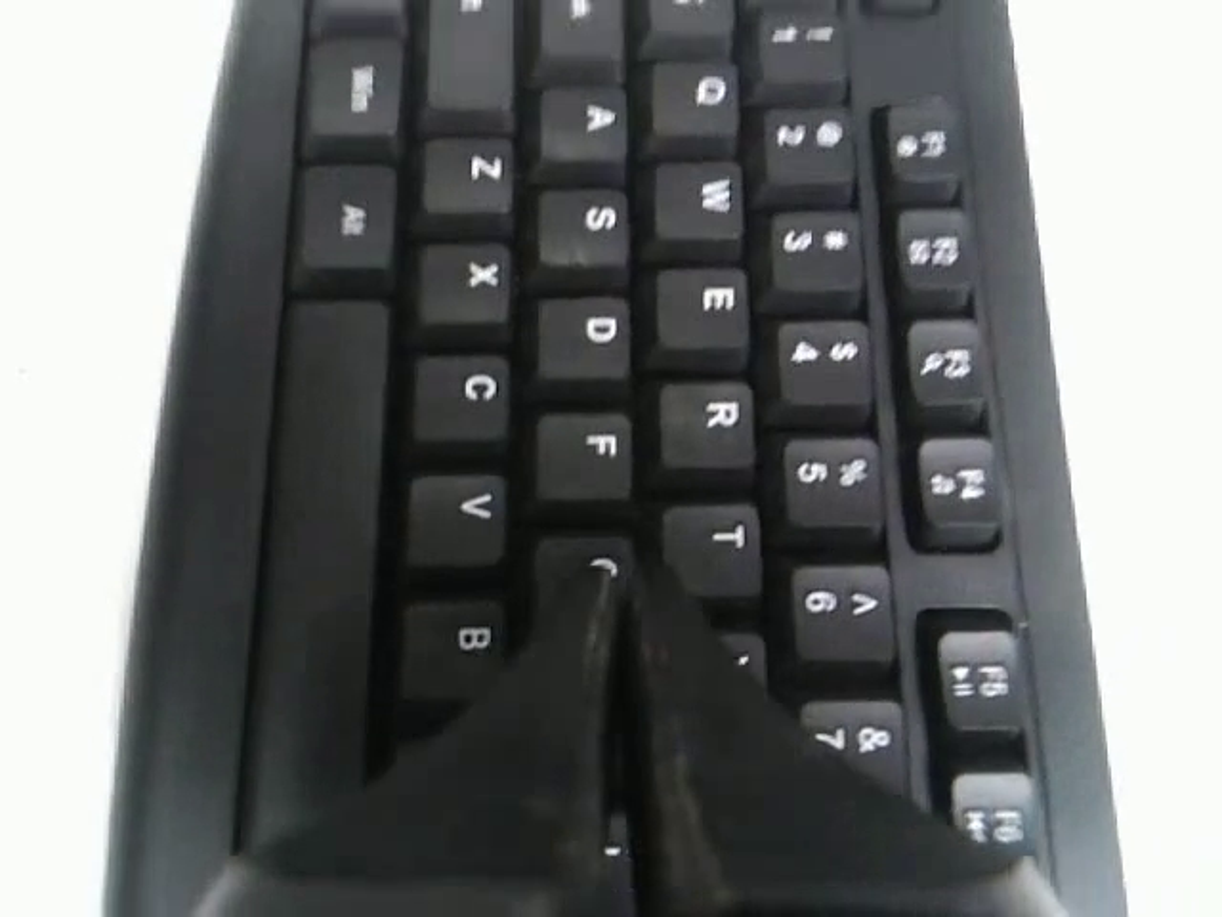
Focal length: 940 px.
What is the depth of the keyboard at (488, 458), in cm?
15.0
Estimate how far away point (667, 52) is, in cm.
16.5
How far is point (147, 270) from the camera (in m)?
0.17
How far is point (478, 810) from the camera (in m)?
0.06
